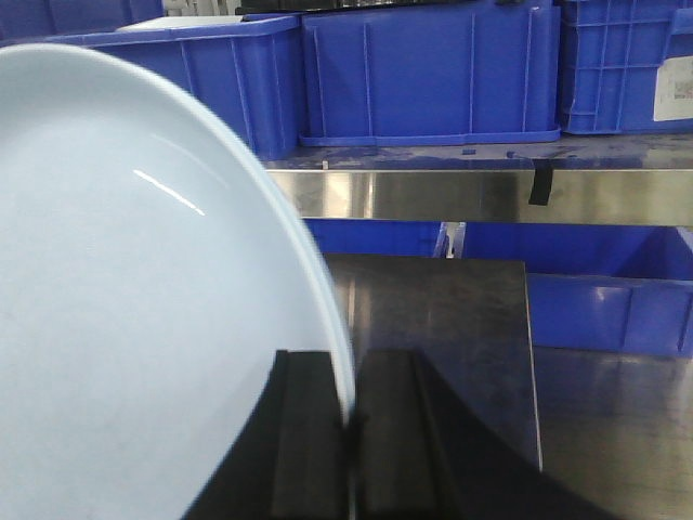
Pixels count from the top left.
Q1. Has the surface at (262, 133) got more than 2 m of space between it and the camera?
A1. Nope

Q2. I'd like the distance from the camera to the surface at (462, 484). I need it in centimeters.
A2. About 7.0 cm

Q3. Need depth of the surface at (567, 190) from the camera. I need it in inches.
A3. About 21.1 in

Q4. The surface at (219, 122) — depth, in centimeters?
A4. About 12.9 cm

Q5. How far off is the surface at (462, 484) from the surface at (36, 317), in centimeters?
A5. About 15.1 cm

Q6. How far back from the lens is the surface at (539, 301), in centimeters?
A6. About 108.4 cm

